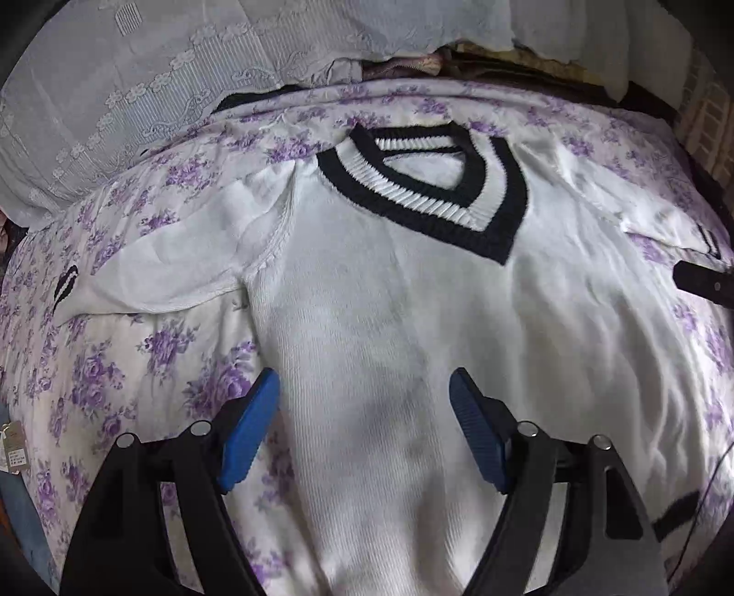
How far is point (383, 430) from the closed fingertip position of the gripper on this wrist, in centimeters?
3.2

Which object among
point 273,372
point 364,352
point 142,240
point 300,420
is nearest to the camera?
point 273,372

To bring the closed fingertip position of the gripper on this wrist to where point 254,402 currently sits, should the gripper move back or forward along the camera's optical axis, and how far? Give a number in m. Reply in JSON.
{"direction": "back", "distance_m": 0.040}

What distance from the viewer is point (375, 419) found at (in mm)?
135

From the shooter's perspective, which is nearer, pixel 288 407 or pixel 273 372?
pixel 273 372

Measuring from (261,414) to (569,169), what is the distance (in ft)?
1.245

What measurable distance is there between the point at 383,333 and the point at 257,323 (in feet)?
0.259

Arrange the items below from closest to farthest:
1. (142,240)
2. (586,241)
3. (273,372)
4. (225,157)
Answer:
1. (273,372)
2. (586,241)
3. (142,240)
4. (225,157)

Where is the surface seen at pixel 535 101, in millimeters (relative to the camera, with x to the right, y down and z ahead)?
(244, -285, 268)

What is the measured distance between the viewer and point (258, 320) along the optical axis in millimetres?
171

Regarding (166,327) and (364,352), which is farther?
(166,327)

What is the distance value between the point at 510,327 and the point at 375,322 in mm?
81

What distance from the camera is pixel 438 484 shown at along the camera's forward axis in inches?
4.33

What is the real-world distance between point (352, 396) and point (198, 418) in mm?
99

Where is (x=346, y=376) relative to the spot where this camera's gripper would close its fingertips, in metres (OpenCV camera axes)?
(-0.009, 0.006, 0.019)

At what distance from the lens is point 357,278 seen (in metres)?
0.187

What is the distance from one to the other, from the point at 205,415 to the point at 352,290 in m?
0.124

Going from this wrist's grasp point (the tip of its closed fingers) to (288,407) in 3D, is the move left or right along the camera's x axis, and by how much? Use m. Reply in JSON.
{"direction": "left", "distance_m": 0.039}

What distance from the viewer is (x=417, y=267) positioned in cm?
18.5

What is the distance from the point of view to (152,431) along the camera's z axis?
0.140 metres

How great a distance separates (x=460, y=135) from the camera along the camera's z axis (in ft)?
0.928

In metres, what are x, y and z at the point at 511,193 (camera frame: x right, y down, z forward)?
(0.138, -0.101, 0.224)

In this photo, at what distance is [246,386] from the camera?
0.499 feet

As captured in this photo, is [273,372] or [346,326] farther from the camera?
[346,326]

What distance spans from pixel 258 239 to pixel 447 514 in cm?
22.8

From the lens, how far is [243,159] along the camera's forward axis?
0.294 meters

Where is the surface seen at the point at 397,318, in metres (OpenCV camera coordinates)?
(0.020, 0.010, 0.166)
